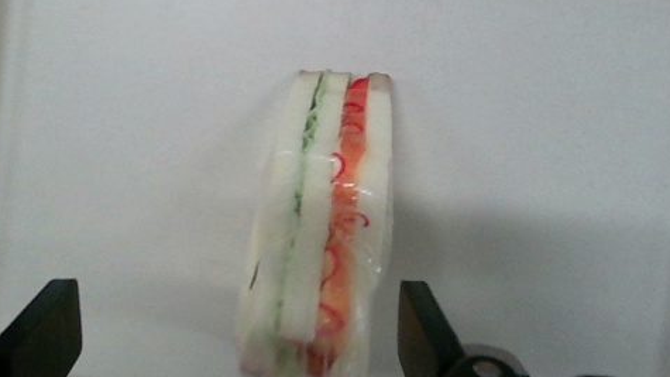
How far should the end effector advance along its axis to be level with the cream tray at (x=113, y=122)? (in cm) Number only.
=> 13.4
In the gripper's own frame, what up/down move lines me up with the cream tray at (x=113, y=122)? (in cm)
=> up: 2.6
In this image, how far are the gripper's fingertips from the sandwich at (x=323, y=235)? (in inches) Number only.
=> 2.0
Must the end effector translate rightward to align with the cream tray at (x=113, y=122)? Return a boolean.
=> false
